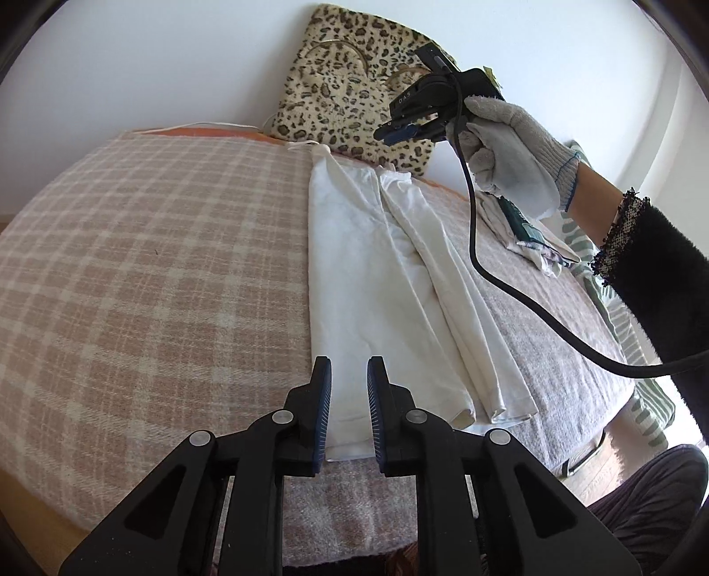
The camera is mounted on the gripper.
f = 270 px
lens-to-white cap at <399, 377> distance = No white cap visible
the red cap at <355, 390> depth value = Not visible
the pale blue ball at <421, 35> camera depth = Pale blue ball not visible
